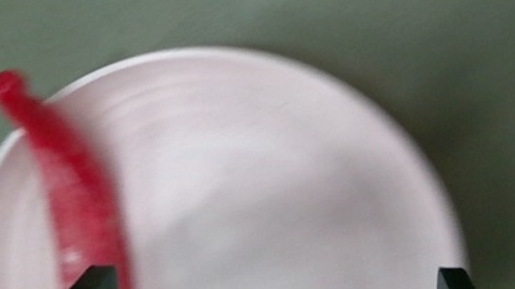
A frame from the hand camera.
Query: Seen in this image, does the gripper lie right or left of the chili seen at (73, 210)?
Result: right
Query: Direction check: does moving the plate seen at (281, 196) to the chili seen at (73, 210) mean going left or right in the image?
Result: left
